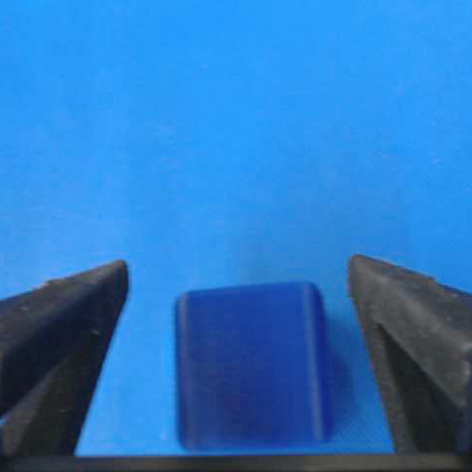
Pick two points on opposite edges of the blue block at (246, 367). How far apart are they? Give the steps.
Real span ≈ 3.6 cm
Edges: (176, 372), (327, 362)
Span in the image = √((327 − 176)² + (372 − 362)²) = 151 px
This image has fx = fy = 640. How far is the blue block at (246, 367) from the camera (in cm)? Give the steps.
Distance = focal length × real span / span in the image = 640 × 3.6 / 151 = 15.3 cm
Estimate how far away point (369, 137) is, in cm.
21.8
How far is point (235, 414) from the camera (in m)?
0.146
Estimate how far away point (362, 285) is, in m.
0.146
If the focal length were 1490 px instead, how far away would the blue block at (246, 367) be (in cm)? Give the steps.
Distance = focal length × real span / span in the image = 1490 × 3.6 / 151 = 35.5 cm
